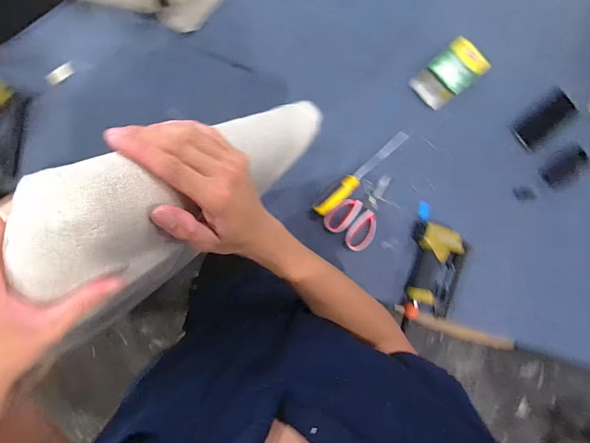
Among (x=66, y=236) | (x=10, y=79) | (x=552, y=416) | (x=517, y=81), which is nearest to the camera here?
(x=66, y=236)

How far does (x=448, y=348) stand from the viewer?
1512 mm

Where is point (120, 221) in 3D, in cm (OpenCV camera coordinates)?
(-12.0, 0.0, 23.0)

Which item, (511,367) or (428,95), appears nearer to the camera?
(428,95)

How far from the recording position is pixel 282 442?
0.238m

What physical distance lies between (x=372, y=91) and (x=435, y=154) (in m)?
0.215

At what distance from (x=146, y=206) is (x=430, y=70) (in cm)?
76.5

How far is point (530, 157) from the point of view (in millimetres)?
786

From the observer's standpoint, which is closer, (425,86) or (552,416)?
(425,86)

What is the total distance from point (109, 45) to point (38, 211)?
70.8 centimetres

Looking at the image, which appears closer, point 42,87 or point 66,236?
point 66,236

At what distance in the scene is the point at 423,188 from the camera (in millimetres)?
773

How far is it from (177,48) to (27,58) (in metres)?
0.300

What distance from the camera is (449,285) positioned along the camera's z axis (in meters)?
0.749

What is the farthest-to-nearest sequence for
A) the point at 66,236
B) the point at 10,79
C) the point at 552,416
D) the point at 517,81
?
the point at 552,416 → the point at 517,81 → the point at 10,79 → the point at 66,236

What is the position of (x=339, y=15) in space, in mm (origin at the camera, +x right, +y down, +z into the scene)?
(104, -486, 794)

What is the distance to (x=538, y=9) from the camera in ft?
3.187

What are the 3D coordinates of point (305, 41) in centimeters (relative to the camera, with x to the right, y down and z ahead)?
(2.6, -44.1, 82.4)

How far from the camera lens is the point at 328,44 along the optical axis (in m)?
0.817

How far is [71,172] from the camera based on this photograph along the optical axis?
21.0cm

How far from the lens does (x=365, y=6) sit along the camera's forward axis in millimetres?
771

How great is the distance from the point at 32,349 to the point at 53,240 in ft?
0.352

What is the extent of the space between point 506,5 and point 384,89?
0.591 m
